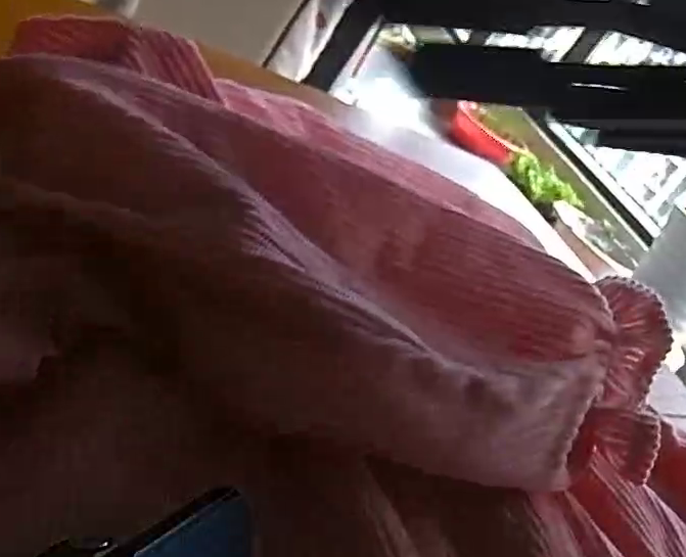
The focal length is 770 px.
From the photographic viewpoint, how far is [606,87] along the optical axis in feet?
0.669

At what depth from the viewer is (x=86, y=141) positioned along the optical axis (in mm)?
186

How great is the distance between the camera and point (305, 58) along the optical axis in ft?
3.378

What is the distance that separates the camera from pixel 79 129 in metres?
0.187
